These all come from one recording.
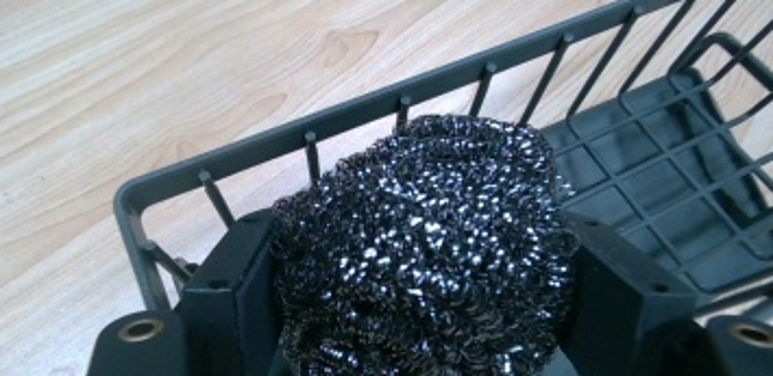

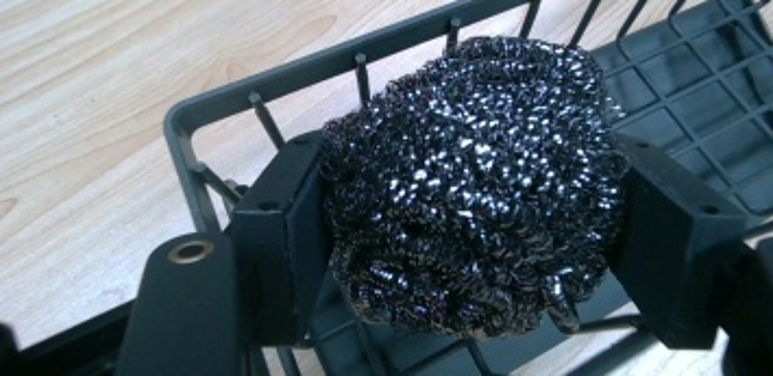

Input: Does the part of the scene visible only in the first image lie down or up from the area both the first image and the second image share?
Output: Up
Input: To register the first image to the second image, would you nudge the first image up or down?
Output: Up
